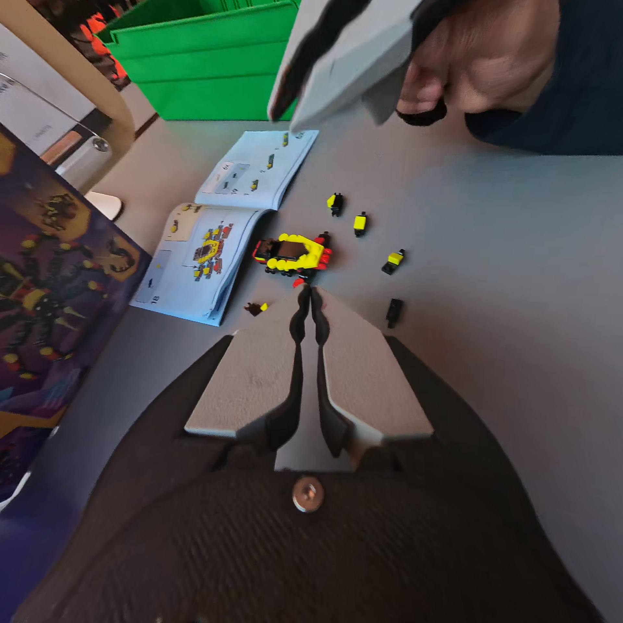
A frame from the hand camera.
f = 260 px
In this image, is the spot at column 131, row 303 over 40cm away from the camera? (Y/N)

N

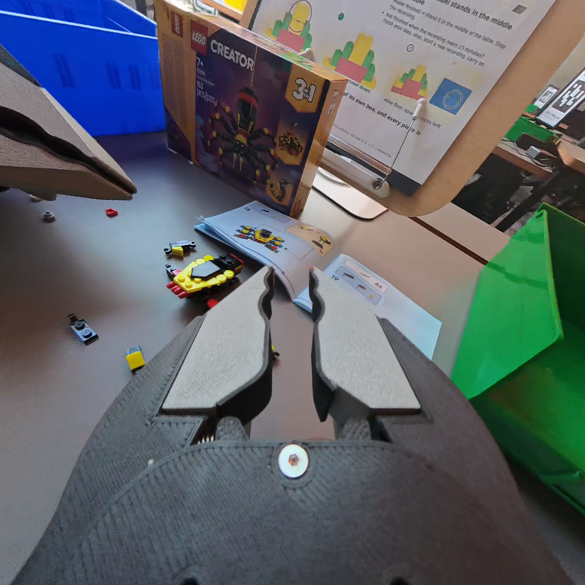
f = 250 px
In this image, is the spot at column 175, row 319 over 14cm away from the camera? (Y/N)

Y

